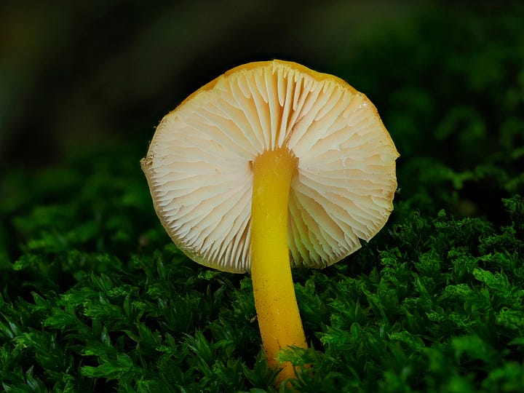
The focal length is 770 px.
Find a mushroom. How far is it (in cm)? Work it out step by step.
Location: (272, 180)
Edge pixels: (276, 60), (279, 379)
Span in the image = sqrt((279 - 276)**2 + (379 - 60)**2) = 319 px
Physical span ~ 4.8 cm
Distance = focal length * physical span / span in the image = 770 * 4.8 / 319 = 11.6 cm
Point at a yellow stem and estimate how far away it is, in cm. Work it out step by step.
Location: (274, 257)
Edge pixels: (270, 151), (281, 380)
Span in the image = sqrt((281 - 270)**2 + (380 - 151)**2) = 229 px
Physical span ~ 3.3 cm
Distance = focal length * physical span / span in the image = 770 * 3.3 / 229 = 11.1 cm
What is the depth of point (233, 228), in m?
0.127
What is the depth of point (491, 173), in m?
0.146
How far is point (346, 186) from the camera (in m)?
0.120
